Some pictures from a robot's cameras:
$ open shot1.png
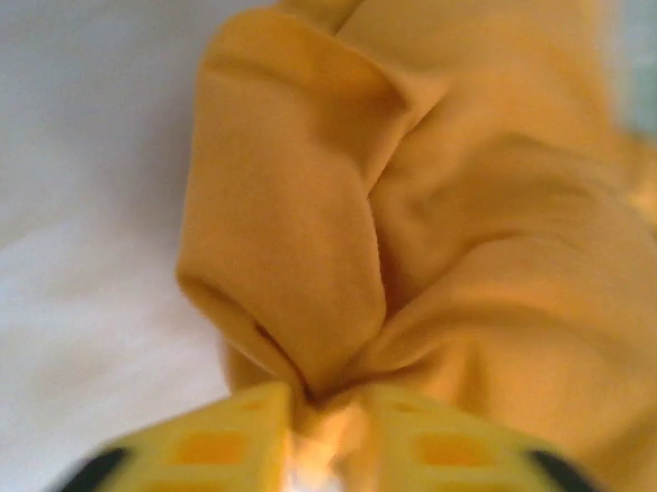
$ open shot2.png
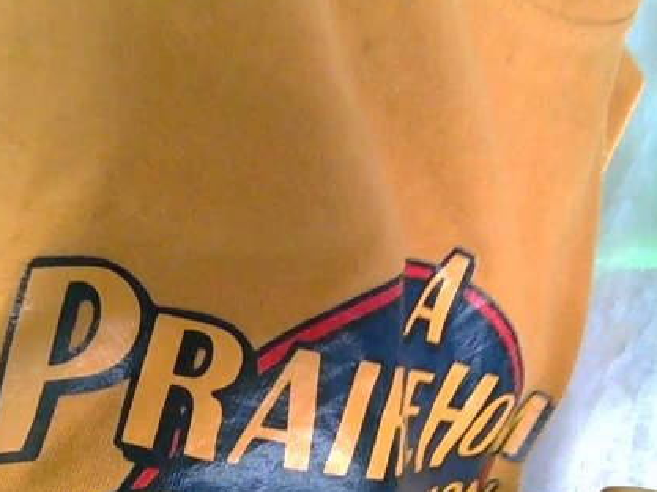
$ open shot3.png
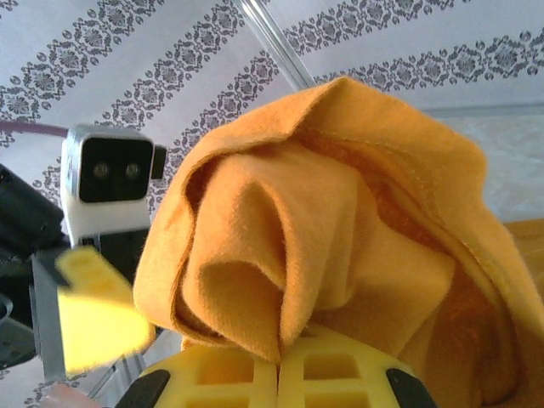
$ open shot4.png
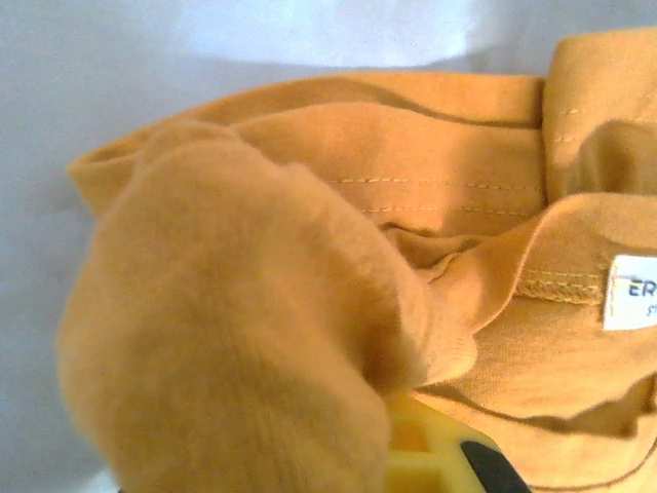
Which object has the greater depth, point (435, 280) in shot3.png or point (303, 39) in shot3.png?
point (303, 39) in shot3.png
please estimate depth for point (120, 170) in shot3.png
approximately 7.7 inches
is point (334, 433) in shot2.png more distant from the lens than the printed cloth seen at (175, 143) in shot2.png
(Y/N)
Y
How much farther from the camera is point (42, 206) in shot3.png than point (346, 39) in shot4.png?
6.1 inches
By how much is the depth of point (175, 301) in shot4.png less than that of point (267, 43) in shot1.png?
4.4 inches
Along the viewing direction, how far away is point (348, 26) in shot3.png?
approximately 25.1 inches
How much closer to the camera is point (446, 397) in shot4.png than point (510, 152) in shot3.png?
14.7 inches
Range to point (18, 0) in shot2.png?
approximately 3.2 inches
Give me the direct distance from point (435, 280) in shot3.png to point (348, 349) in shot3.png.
approximately 1.8 inches
